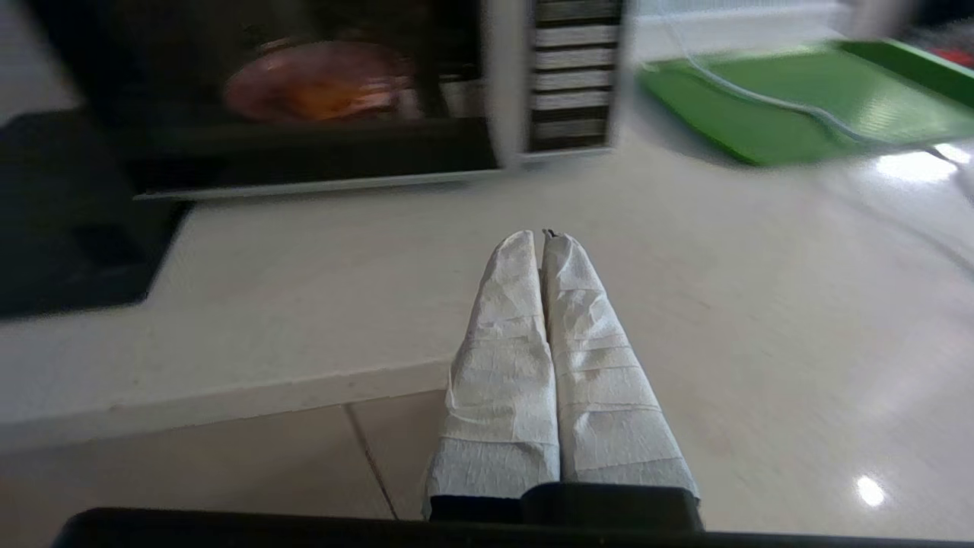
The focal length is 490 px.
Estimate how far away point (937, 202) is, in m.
0.502
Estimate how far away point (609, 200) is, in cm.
52.5
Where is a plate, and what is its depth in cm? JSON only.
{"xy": [319, 79], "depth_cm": 42.2}
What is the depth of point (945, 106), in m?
0.644
